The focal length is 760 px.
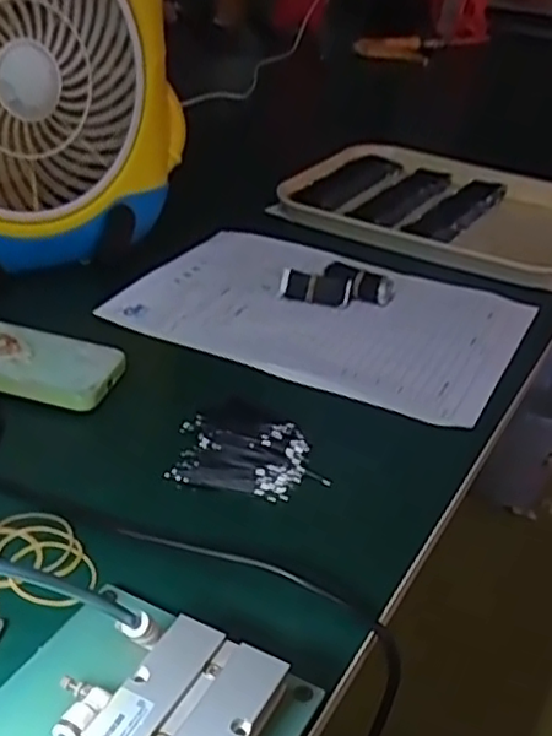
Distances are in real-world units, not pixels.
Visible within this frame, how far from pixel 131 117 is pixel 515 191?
0.44m

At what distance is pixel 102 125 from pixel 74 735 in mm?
494

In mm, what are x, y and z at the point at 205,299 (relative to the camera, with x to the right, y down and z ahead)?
(-59, -49, 651)

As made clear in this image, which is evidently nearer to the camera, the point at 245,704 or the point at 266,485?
the point at 245,704

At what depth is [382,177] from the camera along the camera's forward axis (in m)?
0.94

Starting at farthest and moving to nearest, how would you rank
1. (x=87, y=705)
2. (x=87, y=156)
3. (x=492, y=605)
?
(x=492, y=605) > (x=87, y=156) > (x=87, y=705)

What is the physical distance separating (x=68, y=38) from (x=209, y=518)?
1.215 feet

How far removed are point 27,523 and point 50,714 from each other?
13.9 centimetres

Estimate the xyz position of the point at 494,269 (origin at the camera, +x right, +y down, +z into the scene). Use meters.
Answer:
(0.183, -0.073, 0.717)

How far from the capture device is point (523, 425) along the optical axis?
1.51 meters

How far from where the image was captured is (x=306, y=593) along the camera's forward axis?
0.36m

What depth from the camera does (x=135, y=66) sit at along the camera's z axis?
635mm

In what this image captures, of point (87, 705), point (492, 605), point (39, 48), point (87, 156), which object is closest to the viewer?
point (87, 705)

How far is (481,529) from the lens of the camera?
1.67 metres

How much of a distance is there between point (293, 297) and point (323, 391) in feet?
0.41

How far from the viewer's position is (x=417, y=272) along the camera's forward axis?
2.391 ft

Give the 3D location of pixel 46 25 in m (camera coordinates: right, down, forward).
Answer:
(-0.160, -0.223, 0.587)

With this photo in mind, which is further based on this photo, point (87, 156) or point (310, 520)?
point (87, 156)

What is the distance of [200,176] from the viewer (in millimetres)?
1220

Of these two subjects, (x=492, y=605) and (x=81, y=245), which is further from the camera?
(x=492, y=605)

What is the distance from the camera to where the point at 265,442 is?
18.72 inches

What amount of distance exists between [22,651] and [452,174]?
2.440 feet

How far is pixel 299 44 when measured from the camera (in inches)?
52.30
